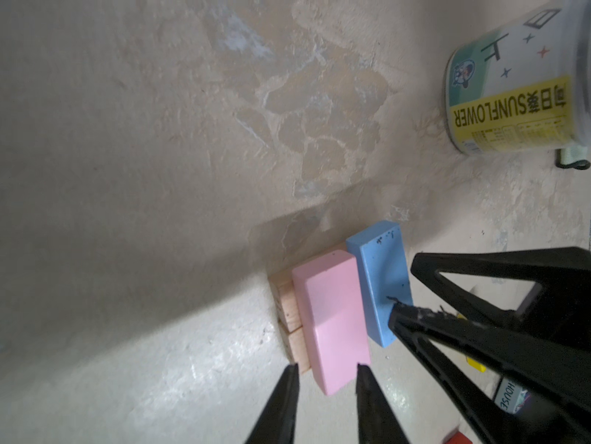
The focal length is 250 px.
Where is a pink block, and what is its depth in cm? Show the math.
Position in the image: (326, 279)
Edges: (322, 256), (346, 383)
Apparent span = √((346 − 322)² + (383 − 256)²) = 129 px
Real span ≈ 6.2 cm
Depth = focal length × real span ÷ apparent span = 250 × 6.2 ÷ 129 = 12.0 cm
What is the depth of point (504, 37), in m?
0.157
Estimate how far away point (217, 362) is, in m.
0.122
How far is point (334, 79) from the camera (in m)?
0.139
